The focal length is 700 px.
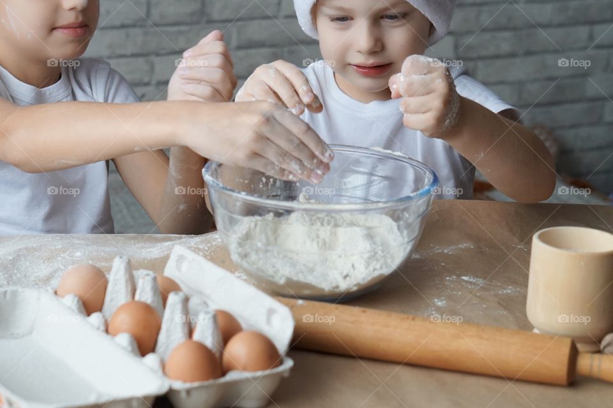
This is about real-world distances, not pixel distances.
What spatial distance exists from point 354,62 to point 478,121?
0.28m

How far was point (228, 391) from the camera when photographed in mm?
646

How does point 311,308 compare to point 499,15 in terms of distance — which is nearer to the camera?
point 311,308

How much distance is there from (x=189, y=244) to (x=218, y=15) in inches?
66.6

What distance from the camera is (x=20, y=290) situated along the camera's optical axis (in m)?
0.75

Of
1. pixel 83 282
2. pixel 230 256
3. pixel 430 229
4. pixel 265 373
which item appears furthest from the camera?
pixel 430 229

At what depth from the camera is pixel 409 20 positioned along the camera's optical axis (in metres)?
1.27

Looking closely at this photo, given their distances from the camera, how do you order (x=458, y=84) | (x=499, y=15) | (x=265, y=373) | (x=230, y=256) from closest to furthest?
(x=265, y=373) < (x=230, y=256) < (x=458, y=84) < (x=499, y=15)

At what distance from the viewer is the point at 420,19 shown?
129 centimetres

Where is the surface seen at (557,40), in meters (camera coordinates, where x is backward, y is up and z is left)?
(-2.85, 0.66, -1.01)

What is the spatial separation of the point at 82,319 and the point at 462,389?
386mm

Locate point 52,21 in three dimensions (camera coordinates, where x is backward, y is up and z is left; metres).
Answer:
(-1.27, 0.33, 0.46)

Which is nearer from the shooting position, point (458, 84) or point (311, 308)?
point (311, 308)

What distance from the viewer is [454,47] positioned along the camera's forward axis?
2.75 m

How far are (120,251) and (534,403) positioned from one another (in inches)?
24.1

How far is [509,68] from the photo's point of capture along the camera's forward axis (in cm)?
285

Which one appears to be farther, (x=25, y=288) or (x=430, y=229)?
(x=430, y=229)

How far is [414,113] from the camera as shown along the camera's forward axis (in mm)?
1059

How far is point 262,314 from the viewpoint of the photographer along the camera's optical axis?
729 mm

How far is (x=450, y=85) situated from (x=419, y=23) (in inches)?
11.3

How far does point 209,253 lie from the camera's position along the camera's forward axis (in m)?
1.04

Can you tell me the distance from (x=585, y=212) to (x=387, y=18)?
0.48m

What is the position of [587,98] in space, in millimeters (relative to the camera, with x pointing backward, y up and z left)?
(-2953, 440, -1179)
